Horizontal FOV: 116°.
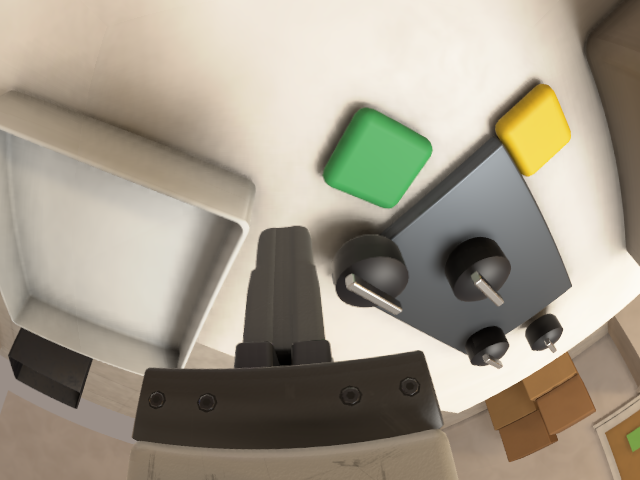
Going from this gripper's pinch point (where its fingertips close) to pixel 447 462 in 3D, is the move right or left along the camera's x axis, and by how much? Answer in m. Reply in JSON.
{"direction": "right", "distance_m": 0.039}

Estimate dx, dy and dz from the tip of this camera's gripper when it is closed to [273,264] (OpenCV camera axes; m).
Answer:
(-0.002, 0.007, -0.022)

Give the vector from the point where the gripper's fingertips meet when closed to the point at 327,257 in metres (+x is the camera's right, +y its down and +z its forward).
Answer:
(0.020, 0.014, 0.138)

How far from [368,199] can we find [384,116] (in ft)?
0.191

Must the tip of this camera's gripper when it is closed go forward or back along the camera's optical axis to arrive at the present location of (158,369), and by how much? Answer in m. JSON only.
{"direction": "back", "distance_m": 0.063}

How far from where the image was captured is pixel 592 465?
1871 millimetres

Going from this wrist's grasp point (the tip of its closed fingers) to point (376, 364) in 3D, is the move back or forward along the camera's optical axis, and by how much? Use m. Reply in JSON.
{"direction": "back", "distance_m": 0.063}

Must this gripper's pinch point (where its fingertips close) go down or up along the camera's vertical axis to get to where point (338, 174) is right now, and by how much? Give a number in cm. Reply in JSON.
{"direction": "up", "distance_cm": 4.3}

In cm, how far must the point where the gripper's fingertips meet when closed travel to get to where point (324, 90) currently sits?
10.6

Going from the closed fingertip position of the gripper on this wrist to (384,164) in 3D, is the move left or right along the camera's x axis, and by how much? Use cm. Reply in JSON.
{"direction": "right", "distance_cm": 5.5}

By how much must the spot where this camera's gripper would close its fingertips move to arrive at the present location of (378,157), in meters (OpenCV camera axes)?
(0.051, -0.053, 0.062)

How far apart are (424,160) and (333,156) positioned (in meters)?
0.060

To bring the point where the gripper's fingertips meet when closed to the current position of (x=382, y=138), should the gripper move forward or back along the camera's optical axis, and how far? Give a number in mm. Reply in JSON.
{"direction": "forward", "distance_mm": 53}

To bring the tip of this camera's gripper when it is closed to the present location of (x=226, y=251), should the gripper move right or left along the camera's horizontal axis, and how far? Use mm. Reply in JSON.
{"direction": "left", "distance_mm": 52}

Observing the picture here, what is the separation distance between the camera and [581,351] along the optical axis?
2688mm

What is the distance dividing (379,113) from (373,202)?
0.206 feet

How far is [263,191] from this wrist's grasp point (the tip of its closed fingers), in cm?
10.2

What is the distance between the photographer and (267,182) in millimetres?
217

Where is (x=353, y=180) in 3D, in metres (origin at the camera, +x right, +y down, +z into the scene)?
(0.022, -0.038, 0.201)

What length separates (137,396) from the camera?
88.06 inches
